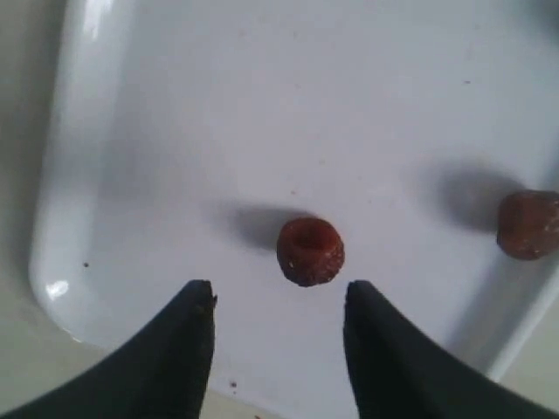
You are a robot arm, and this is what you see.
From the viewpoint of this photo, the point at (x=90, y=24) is 6 in away.
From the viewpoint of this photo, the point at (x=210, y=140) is 6 in away.
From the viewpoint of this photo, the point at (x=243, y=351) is 7 in away.
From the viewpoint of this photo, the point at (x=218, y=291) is 7 in away.
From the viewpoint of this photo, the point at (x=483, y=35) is 5 in away.
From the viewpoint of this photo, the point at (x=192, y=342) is 4 in away.
